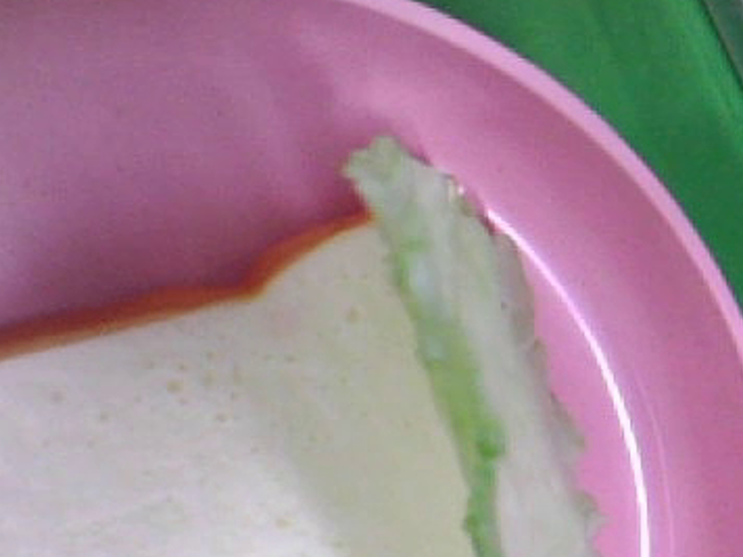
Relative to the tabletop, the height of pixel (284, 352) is 2.8 cm.
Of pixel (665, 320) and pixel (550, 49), pixel (665, 320) is higher.
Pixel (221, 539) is 2.8 cm above the tabletop.
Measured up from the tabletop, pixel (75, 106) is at 1.6 cm.
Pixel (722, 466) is 2.2 cm above the tabletop.
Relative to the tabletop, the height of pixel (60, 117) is 1.6 cm.
